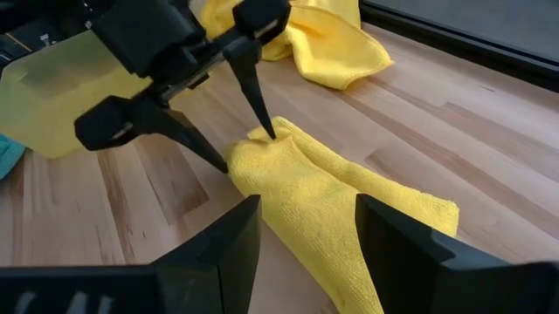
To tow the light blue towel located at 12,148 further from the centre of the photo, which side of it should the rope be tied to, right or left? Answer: left
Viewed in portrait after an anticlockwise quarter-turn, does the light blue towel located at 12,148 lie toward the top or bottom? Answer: bottom
